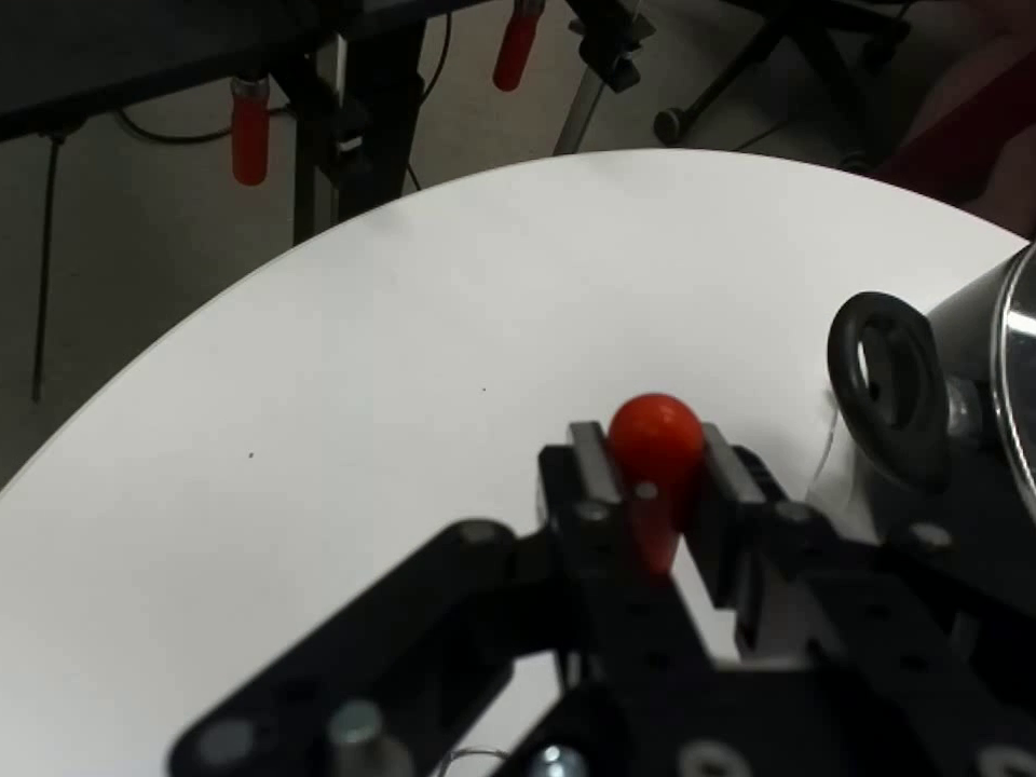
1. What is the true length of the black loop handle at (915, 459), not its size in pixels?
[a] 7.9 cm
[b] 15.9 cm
a
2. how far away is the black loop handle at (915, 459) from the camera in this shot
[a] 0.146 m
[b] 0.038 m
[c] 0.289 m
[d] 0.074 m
c
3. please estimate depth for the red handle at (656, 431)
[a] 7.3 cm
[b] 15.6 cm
b
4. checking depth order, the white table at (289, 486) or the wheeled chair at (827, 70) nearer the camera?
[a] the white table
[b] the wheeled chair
a
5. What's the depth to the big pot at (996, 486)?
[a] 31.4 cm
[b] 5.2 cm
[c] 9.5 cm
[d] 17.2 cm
a
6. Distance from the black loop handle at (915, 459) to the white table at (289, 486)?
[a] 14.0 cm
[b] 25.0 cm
b
